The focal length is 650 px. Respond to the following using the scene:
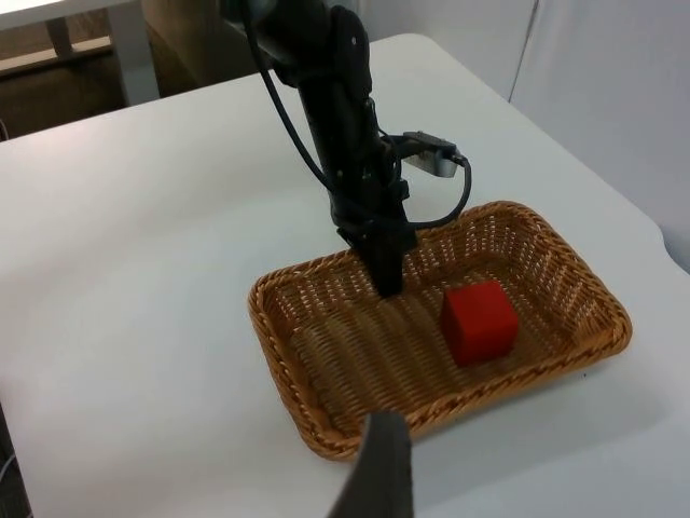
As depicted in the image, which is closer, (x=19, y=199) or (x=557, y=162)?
(x=19, y=199)

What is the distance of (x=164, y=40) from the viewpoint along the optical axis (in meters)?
2.296

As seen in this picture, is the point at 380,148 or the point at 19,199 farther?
the point at 19,199

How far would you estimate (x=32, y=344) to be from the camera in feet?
1.984

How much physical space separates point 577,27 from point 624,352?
0.377m

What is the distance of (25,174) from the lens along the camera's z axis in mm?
751

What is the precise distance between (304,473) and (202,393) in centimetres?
11.7

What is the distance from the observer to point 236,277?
0.672 m

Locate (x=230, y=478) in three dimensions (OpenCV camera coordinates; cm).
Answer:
(-9.2, 16.3, 53.5)

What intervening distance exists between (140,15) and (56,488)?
36.90 inches

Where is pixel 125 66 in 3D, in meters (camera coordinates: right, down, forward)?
(-0.412, -0.400, 1.254)

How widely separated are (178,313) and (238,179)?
0.668ft

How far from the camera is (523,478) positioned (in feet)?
1.812

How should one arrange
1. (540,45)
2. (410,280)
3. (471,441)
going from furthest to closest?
(540,45) > (410,280) > (471,441)

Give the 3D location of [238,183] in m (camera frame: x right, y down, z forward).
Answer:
(-0.122, -0.109, 0.766)

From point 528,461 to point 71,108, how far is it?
6.293 feet

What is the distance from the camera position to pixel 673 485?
0.558 metres

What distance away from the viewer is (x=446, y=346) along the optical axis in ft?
2.024

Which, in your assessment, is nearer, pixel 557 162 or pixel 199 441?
pixel 199 441

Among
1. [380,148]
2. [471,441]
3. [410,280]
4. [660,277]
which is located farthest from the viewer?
[660,277]

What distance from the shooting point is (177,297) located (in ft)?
2.135

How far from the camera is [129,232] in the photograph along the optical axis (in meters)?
0.703

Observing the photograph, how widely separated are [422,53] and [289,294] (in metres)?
0.539
